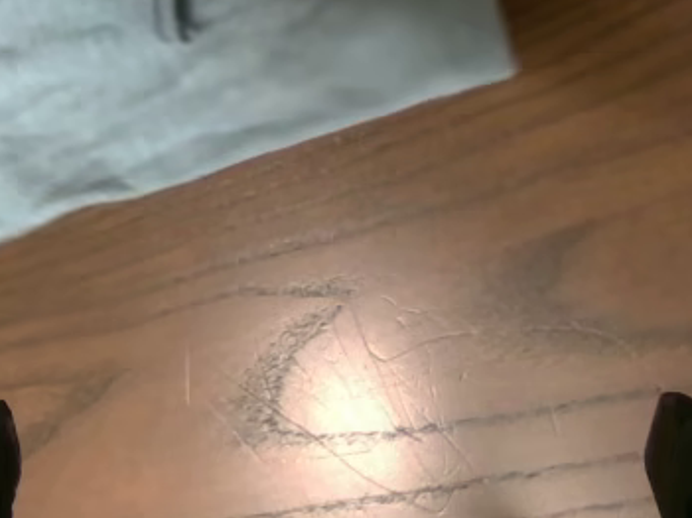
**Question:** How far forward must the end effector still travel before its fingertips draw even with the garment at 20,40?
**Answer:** The garment at 20,40 is 0.134 m ahead.

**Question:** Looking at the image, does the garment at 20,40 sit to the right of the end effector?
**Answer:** no

